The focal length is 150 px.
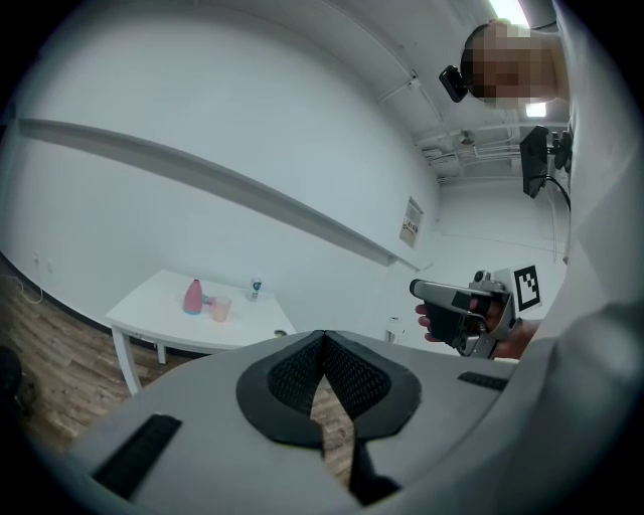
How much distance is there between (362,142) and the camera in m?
1.18

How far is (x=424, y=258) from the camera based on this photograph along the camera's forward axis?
2.08m

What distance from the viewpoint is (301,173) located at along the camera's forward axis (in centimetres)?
97.7

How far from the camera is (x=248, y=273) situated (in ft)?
3.47

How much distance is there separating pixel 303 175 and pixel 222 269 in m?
0.87

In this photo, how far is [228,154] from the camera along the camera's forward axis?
2.376 ft

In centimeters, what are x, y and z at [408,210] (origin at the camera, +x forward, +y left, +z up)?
(171.5, -106.2, 59.5)

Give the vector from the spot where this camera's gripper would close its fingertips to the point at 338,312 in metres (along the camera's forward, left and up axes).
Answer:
(1.457, -0.157, -0.528)

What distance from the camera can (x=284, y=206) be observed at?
111.3cm

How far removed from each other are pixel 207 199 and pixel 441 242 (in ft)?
9.28

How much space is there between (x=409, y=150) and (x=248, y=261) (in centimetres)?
221.7

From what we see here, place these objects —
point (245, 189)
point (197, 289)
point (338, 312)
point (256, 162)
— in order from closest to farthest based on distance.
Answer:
point (197, 289) < point (256, 162) < point (245, 189) < point (338, 312)

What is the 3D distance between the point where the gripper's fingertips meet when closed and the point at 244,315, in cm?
76.6

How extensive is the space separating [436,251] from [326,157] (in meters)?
2.07

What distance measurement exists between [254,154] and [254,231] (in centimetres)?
52.4

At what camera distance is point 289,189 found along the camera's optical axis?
3.139ft

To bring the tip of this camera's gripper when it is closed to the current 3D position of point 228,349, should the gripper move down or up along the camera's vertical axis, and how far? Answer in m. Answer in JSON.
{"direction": "down", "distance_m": 0.288}

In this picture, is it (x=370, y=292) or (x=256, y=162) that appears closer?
(x=256, y=162)

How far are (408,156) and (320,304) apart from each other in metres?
2.04

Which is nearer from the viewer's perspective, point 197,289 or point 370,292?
point 197,289

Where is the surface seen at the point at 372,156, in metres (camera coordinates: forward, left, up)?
(1.265, -0.478, 0.982)

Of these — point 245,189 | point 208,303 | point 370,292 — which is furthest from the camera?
point 370,292

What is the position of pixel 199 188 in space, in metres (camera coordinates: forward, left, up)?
(0.795, 0.821, 0.464)

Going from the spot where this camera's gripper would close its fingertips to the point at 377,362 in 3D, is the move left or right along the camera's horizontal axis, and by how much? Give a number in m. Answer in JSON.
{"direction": "right", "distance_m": 0.019}

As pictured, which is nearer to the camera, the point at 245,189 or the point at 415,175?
the point at 245,189

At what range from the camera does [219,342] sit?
1.489 feet

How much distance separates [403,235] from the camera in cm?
171.5
